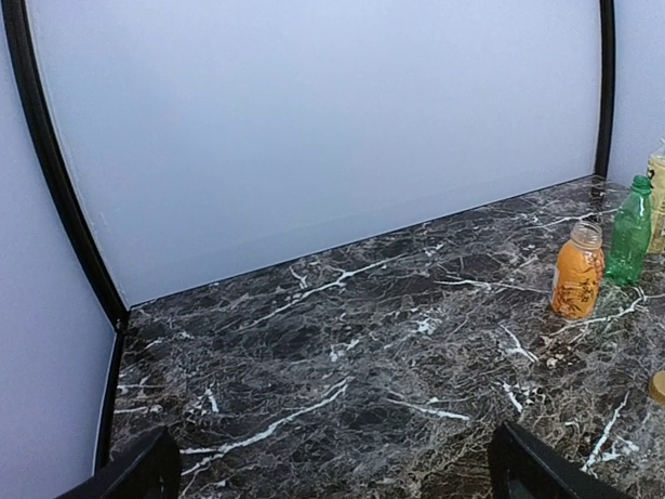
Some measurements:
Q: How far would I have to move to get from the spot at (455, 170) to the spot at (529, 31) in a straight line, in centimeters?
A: ~35.0 centimeters.
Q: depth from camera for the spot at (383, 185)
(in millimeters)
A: ~649 millimeters.
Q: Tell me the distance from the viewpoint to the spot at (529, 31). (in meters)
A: ~0.603 meters.
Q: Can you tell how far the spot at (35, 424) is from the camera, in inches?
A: ~10.1 inches.
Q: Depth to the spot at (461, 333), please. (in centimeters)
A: ~41.6 centimeters.
